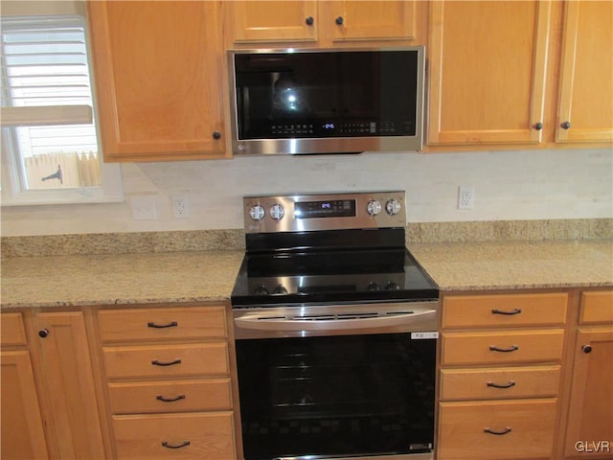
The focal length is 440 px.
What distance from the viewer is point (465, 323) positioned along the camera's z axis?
1.58 metres

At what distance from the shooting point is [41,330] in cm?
154

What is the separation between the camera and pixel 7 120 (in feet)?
5.94

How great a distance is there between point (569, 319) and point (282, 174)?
4.27 feet

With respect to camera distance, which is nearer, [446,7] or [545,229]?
[446,7]

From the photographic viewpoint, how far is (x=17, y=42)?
6.29 ft

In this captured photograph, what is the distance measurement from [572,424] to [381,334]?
0.84 meters

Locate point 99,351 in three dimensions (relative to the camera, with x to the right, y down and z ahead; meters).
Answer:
(-0.75, 0.44, 1.58)

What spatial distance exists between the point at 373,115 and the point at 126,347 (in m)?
1.24

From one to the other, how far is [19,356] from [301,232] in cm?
118

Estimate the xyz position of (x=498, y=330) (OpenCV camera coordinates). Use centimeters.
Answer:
(70, 37, 160)

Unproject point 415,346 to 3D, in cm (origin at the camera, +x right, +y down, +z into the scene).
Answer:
(39, 42, 158)

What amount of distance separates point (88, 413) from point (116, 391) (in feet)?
0.46

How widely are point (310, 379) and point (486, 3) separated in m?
1.54

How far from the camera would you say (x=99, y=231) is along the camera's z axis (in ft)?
6.78

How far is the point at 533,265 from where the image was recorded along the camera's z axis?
1.73 meters

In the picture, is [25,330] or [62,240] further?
[62,240]

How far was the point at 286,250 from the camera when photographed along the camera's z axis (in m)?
2.02

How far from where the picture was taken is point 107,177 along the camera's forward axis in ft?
6.66

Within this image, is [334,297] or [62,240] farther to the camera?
[62,240]

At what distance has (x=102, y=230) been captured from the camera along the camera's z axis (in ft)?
6.79
